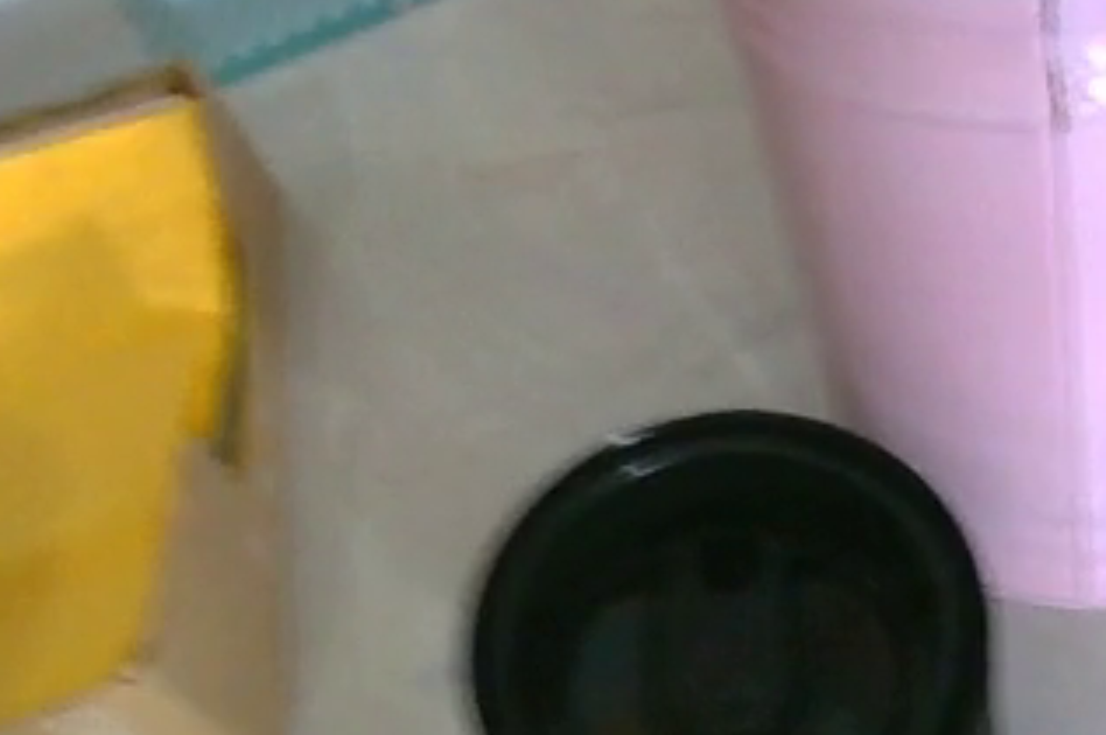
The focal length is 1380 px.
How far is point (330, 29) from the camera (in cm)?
50.7
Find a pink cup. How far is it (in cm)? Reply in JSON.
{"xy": [1093, 267], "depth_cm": 19.7}
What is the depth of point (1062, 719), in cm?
26.6
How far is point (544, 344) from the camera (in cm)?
36.4
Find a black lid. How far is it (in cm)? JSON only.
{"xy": [733, 694], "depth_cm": 24.6}
